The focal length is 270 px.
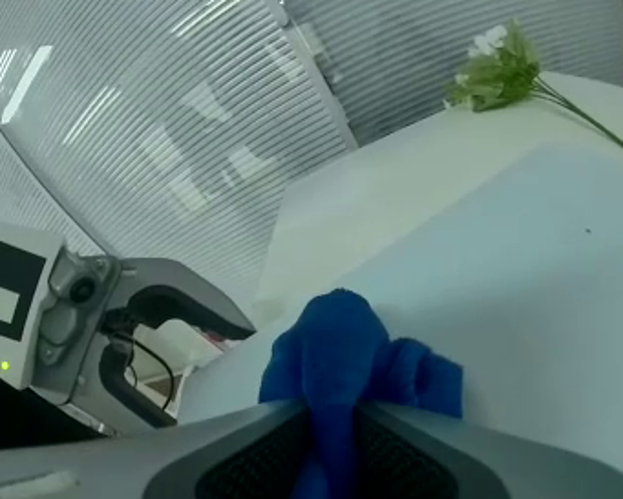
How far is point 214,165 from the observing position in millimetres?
836

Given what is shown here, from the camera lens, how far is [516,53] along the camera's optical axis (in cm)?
29.5

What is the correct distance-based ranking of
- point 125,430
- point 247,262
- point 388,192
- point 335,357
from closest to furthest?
point 335,357 → point 125,430 → point 388,192 → point 247,262

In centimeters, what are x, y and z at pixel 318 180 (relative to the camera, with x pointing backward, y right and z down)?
(-50.3, 1.2, -12.8)

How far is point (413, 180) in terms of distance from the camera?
1.086 feet

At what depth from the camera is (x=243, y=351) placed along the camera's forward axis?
0.174 m

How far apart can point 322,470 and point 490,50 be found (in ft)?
1.663

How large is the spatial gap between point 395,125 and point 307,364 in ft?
2.603

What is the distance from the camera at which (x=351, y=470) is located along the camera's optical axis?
0.088 metres

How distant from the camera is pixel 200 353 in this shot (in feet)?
4.865

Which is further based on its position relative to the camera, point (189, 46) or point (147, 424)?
point (189, 46)

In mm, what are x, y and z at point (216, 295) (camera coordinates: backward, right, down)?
(-191, -67, 32)

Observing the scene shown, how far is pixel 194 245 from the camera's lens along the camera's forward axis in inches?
40.38

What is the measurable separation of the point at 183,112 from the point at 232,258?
535 mm

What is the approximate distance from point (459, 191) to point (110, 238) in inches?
49.24

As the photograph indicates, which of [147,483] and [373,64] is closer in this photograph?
[147,483]

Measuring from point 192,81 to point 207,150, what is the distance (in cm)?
20.5

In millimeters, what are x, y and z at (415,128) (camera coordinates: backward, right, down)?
(-458, 183, -220)

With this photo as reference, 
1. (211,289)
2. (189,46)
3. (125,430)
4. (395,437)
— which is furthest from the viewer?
(189,46)

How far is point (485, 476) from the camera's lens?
0.146ft

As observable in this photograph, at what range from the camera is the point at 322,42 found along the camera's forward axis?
631mm

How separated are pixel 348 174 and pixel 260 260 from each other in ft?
2.164
